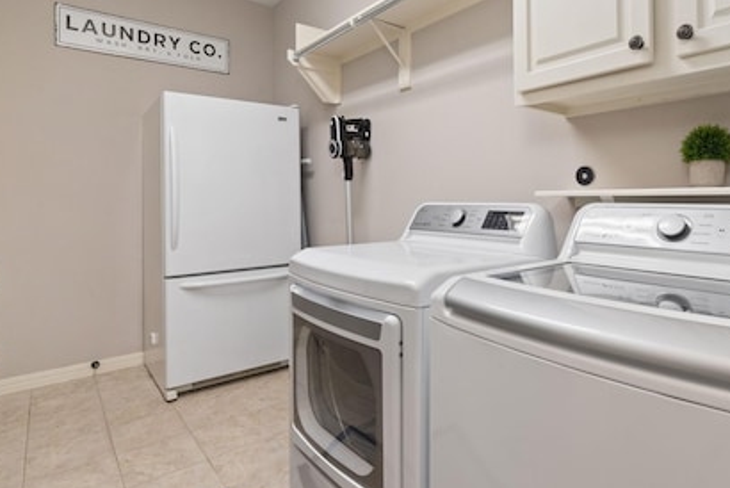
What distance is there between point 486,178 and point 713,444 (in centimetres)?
147

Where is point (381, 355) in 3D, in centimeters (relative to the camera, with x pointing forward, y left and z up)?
(117, -5, -27)

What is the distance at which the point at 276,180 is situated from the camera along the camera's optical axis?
9.85 ft

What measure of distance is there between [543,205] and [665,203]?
0.51m

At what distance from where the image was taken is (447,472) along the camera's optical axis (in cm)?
104

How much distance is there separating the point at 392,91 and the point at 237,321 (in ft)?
5.46

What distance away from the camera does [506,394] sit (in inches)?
34.1

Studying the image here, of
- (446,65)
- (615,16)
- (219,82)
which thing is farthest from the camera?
(219,82)

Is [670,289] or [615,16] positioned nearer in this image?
[670,289]

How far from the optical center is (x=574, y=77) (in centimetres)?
123

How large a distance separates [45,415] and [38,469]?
1.94ft

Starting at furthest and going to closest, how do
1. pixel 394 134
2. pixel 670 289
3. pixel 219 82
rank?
1. pixel 219 82
2. pixel 394 134
3. pixel 670 289

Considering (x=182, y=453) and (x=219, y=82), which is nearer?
(x=182, y=453)

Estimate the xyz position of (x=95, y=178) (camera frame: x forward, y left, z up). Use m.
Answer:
(3.23, 1.75, 0.45)

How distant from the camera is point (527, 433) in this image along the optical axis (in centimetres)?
83

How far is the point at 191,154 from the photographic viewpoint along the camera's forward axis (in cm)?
272

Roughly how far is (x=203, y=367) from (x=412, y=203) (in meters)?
1.56

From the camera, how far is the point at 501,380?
87 cm

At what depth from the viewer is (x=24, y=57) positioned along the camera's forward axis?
117 inches

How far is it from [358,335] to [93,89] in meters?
2.90

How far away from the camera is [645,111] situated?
1383mm

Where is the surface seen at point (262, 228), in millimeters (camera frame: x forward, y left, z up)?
(2983, 623, 107)

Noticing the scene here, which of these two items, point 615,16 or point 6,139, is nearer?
point 615,16
